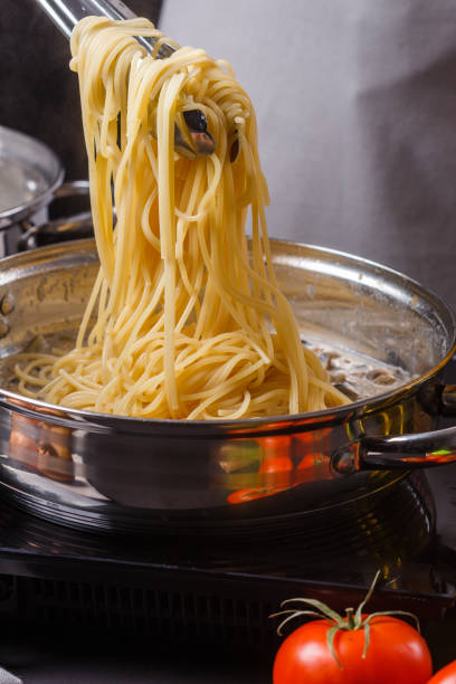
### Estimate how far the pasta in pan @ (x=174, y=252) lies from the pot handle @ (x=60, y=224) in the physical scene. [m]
roughly 0.271m

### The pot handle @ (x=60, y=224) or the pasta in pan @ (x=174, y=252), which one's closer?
the pasta in pan

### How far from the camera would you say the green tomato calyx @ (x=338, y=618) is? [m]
roughly 0.576m

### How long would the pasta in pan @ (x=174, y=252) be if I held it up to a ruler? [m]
roughly 0.203m

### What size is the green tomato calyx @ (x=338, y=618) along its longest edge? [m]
roughly 0.063m

